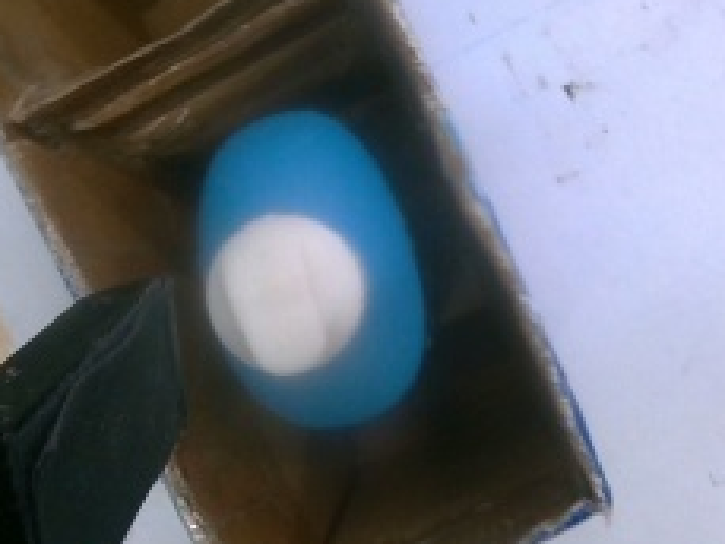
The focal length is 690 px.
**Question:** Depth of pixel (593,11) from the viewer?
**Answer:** 32 centimeters.

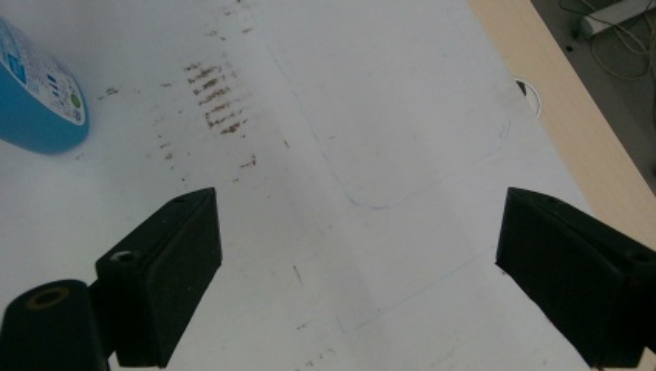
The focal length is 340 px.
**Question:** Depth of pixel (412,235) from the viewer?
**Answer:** 28 centimeters.

